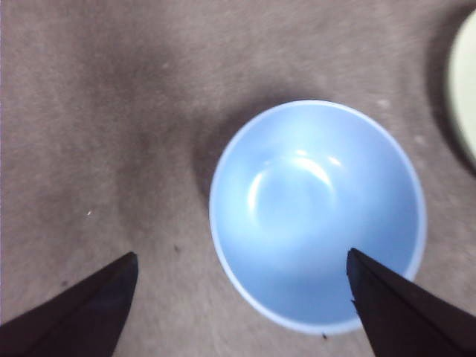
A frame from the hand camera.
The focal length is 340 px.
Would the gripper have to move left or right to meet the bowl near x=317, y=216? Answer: right
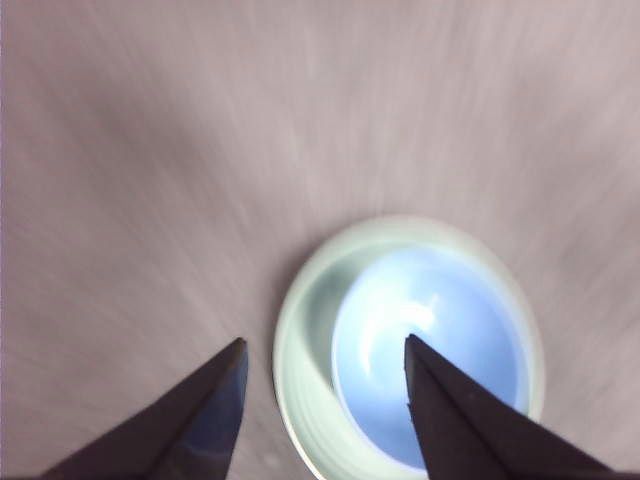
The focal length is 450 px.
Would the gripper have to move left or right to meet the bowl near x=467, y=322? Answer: right
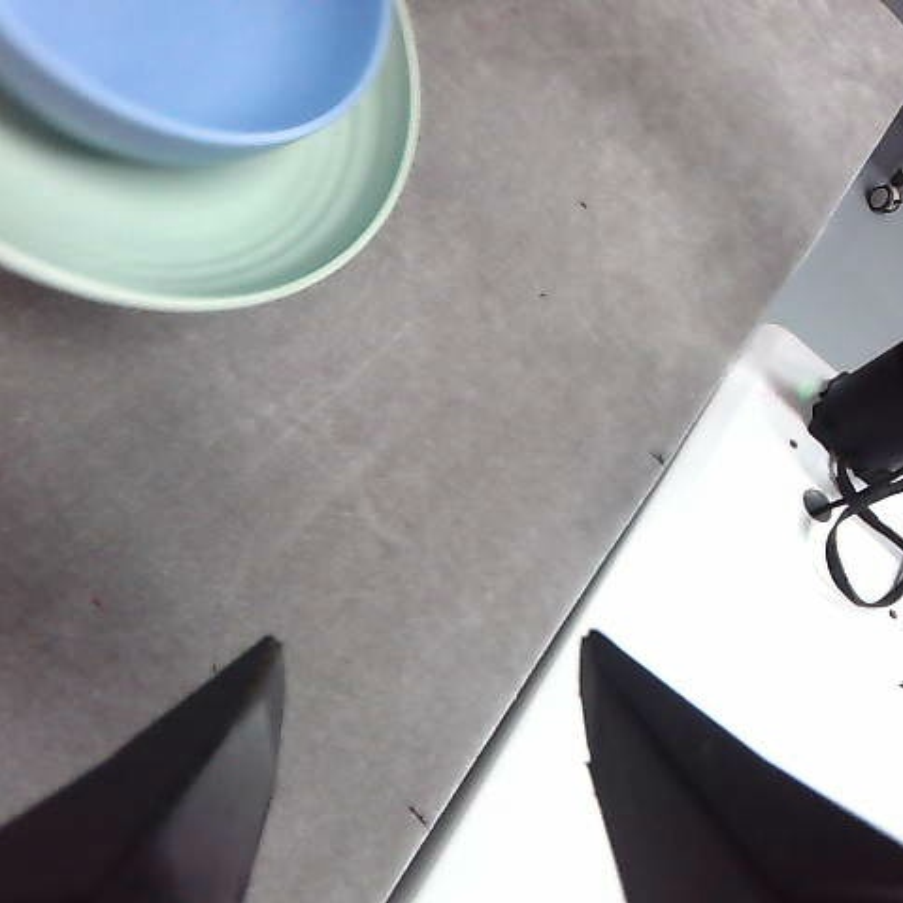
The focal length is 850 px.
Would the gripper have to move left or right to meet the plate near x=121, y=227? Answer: left
